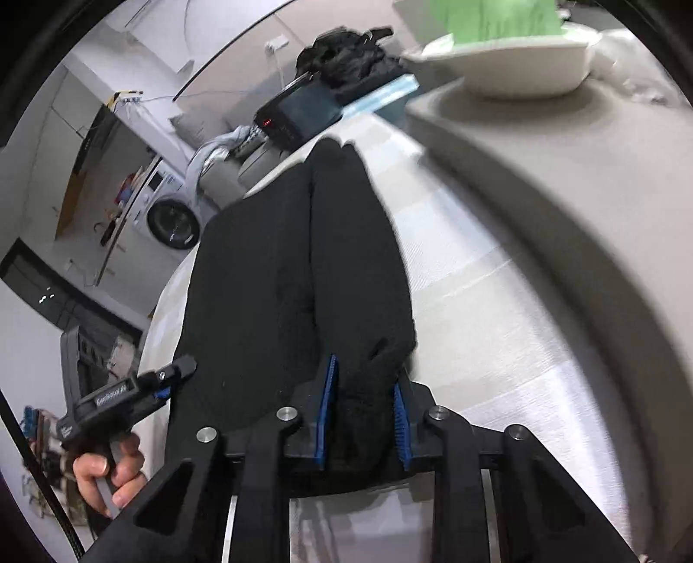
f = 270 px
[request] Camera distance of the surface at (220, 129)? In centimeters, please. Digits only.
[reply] 163.6
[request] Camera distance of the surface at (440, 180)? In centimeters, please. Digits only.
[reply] 18.7
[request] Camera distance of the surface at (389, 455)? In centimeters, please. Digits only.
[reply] 10.1
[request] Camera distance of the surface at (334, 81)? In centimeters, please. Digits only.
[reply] 90.8
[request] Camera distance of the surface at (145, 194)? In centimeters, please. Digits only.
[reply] 157.3
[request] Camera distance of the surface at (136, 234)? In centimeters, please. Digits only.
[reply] 191.2
